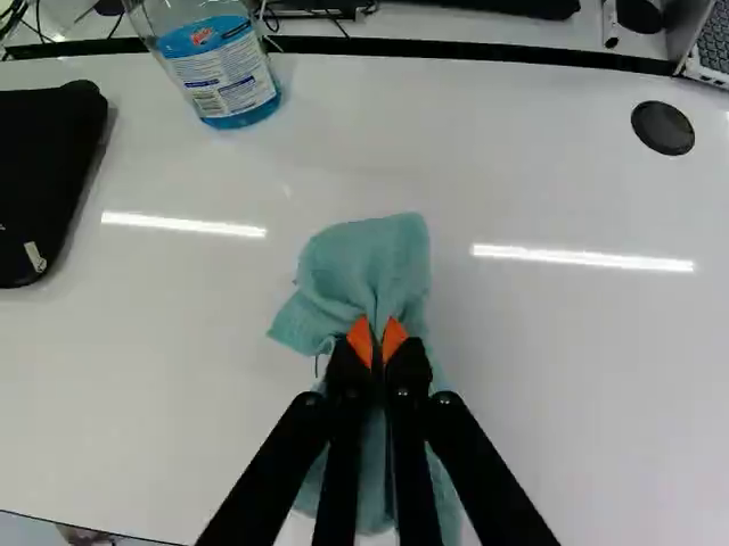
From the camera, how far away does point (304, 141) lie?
35.2 centimetres

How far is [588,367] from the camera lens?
0.918 ft

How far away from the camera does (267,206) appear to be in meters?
0.328

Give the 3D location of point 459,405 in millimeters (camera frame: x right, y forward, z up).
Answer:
(37, 120, -54)

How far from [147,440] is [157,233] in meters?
0.220

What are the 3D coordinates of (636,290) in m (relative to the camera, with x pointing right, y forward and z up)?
(0.292, 0.300, -0.009)

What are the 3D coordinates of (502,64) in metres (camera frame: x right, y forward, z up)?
(0.182, 0.382, 0.311)

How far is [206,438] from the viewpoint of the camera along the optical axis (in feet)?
0.851

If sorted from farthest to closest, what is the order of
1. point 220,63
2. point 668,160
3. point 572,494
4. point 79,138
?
point 668,160, point 79,138, point 220,63, point 572,494

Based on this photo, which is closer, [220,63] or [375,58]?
[220,63]

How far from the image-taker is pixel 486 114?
1.188 ft

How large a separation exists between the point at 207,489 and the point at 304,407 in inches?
8.89

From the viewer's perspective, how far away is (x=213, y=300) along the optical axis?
0.294m

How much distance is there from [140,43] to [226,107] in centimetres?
23.0

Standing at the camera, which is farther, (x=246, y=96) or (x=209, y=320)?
(x=246, y=96)

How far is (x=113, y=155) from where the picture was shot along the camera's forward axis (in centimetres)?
33.9

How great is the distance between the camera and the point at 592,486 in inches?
9.90

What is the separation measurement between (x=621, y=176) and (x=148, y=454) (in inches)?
24.10

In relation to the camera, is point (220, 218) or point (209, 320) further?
point (220, 218)

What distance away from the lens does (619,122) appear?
1.176ft

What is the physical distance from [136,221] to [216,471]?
0.952ft

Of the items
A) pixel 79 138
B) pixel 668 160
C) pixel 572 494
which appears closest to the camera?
pixel 572 494

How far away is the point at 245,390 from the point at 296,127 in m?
0.325
